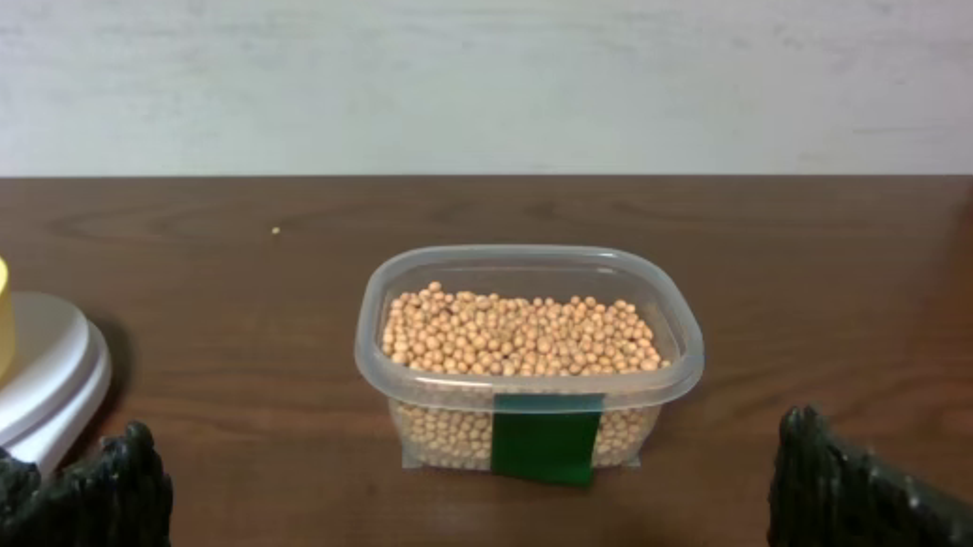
> How much do the fingers need to go left or right to get in line with the white scale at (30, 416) in meters? A rough figure will do.
left: 0.20
> Along the direction of approach, how far does the white scale lie ahead of the tips in meters? A rough figure will do. Digits only.
0.16
